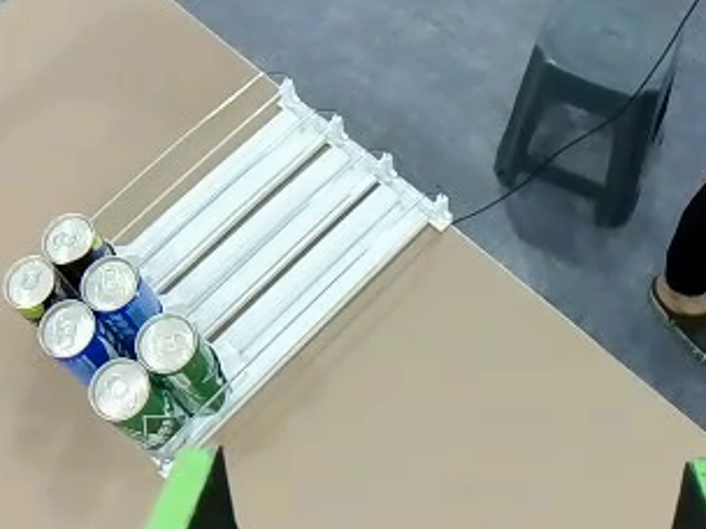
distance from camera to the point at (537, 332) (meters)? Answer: 0.787
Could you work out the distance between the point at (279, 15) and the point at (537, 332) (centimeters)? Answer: 159.5
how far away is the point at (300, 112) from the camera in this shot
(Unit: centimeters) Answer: 92.0
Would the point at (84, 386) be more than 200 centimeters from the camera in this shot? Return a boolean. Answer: False
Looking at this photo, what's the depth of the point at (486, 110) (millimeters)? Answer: 1978
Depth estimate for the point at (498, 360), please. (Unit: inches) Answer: 30.6
